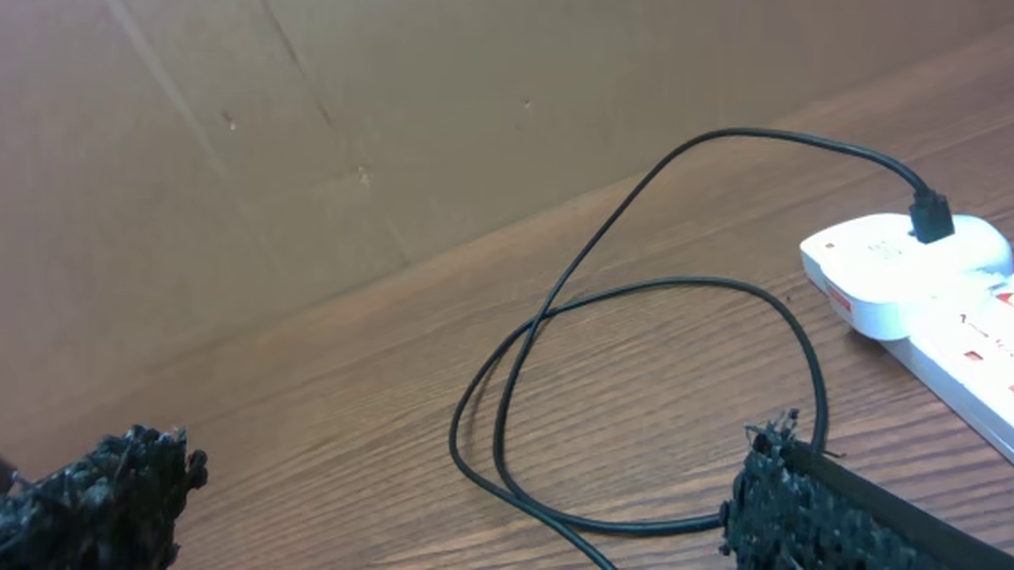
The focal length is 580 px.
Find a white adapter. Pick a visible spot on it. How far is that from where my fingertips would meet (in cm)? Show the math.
Where the fingertips would meet: at (465, 459), depth ≈ 9.5 cm
White adapter: at (936, 297), depth ≈ 25.8 cm
Forward = object depth - fingertip depth = 25.8 - 9.5 = 16.3 cm
Right of the fingertips ≈ 21.3 cm
Down from the fingertips ≈ -1.2 cm
Distance = sqrt(forward^2 + right^2 + down^2) = sqrt(16.3^2 + 21.3^2 + (-1.2)^2) = 26.8 cm
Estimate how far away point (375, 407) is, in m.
0.458
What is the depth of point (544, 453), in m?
0.342
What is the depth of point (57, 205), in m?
0.662
